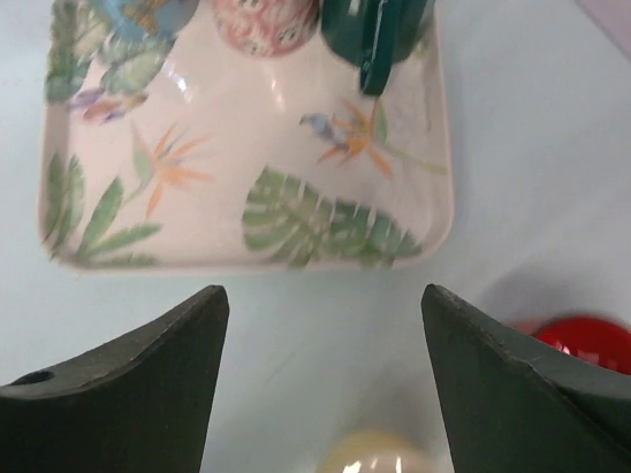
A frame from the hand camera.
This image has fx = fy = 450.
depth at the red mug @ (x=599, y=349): 259 millimeters
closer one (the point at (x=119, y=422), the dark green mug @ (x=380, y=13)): the point at (x=119, y=422)
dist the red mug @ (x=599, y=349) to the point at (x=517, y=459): 227 millimeters
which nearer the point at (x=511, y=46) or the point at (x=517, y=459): the point at (x=517, y=459)
